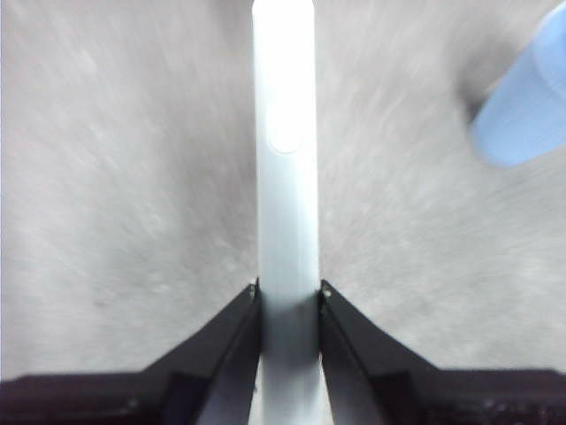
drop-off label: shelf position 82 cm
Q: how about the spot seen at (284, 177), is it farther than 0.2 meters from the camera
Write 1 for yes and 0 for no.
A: 0
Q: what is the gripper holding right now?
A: a long, pale, smooth stick-like object
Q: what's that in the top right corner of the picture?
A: it's a blurry blue object with a rounded end, only partly in view.
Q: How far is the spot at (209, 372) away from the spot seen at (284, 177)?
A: 0.057 meters
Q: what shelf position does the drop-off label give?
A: the label gives a shelf position of 82 cm.
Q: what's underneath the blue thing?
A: the blue thing is on a mottled grey surface.
